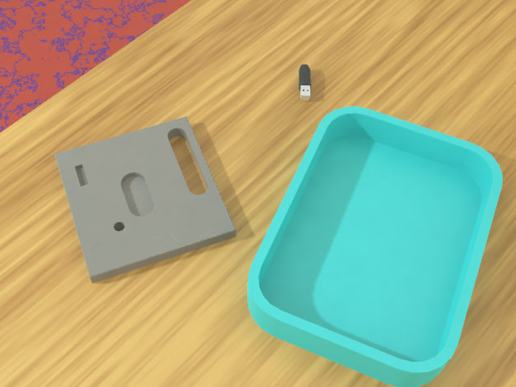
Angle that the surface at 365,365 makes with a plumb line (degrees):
0°
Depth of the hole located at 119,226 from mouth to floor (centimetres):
0.7 cm
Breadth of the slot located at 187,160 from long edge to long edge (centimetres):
1.6 cm
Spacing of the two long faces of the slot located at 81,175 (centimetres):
0.6 cm
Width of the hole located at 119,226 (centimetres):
0.8 cm
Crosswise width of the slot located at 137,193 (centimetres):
2.0 cm
